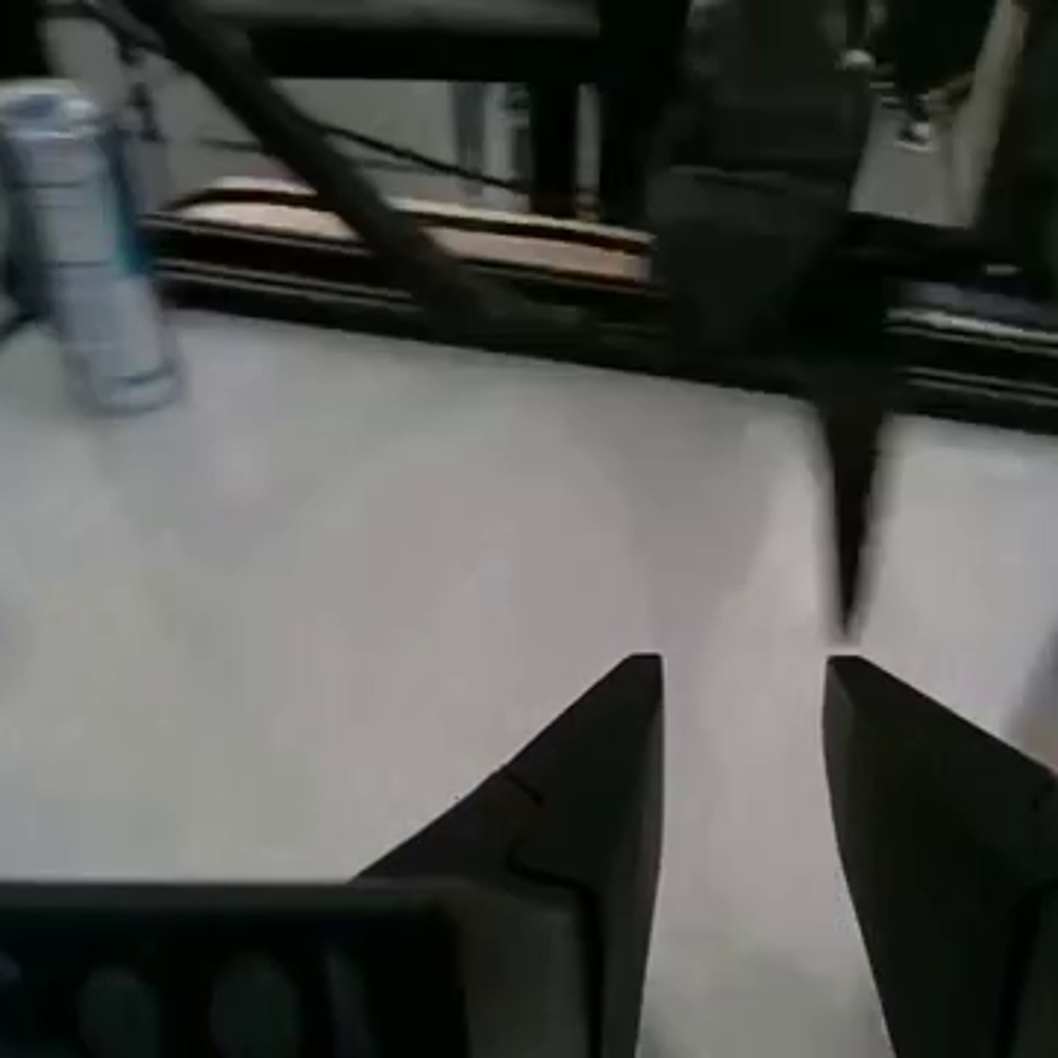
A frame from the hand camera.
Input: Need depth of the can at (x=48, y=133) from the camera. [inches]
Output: 14.8 in
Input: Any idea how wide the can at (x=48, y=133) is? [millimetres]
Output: 52 mm
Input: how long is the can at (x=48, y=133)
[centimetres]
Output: 14.1 cm
